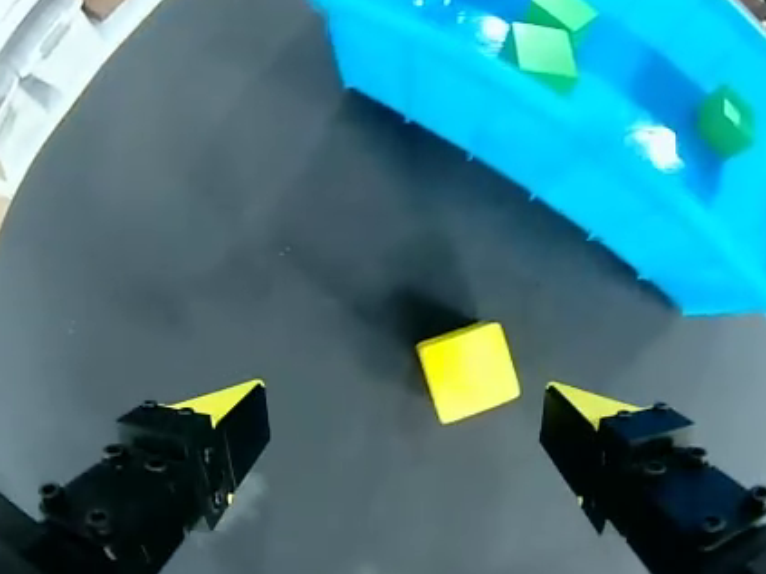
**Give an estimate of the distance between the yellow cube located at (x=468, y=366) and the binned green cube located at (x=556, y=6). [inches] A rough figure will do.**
about 7 inches

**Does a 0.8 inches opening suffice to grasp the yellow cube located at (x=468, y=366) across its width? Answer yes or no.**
no

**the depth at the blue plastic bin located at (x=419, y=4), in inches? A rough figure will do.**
about 7 inches

